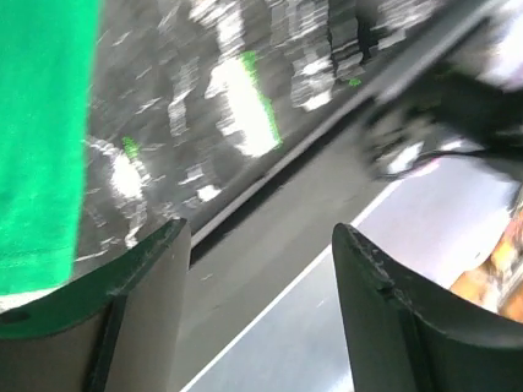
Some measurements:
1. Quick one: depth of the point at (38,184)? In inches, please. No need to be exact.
about 9 in
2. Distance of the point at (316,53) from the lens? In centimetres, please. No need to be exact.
about 31 cm
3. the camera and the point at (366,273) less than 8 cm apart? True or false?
false
